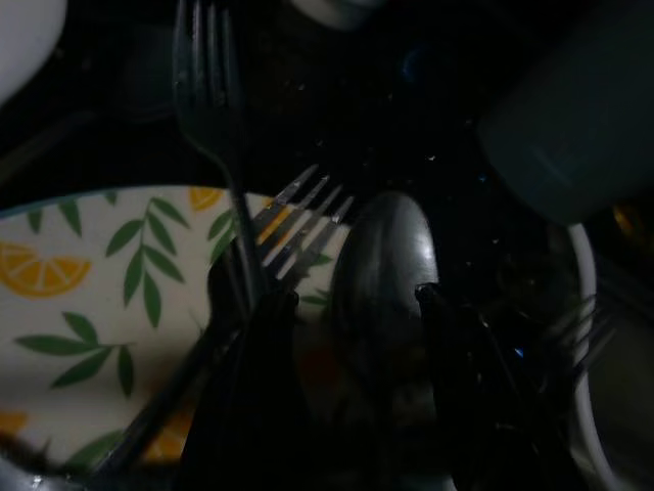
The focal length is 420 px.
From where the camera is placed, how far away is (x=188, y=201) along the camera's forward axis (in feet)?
0.47

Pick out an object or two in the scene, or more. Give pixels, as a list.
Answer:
- dark fork [209,82]
- spoon [383,262]
- silver fork [289,252]

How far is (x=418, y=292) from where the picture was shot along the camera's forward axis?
0.12 metres

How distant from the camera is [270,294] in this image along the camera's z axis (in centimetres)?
10.3

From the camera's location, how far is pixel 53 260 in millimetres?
123
